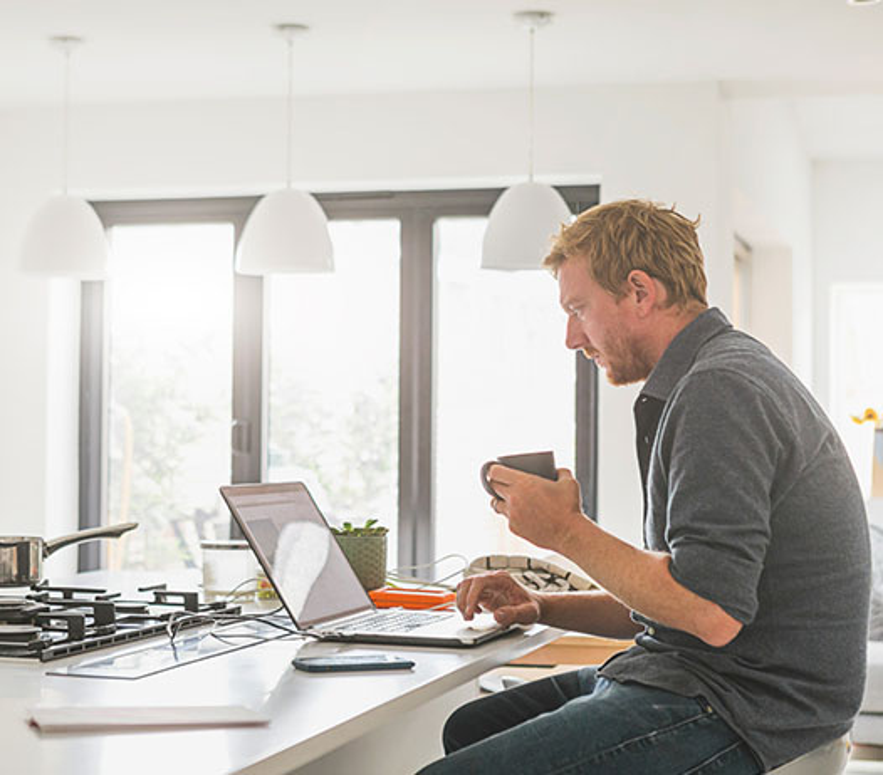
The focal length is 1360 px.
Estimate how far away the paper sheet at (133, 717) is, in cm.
140.2
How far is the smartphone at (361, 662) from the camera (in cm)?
177.1
